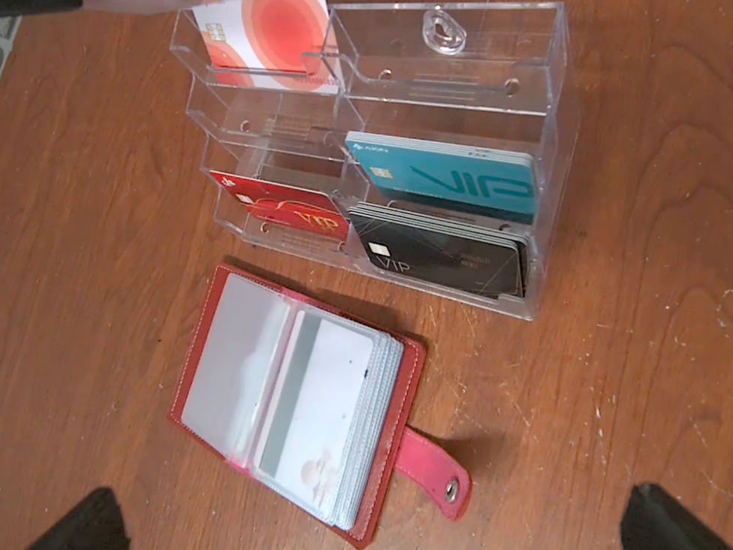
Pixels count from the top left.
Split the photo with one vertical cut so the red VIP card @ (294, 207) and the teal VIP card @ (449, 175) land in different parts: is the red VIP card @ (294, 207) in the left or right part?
Left.
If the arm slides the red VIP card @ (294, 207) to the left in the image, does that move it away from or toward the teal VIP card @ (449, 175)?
Away from.
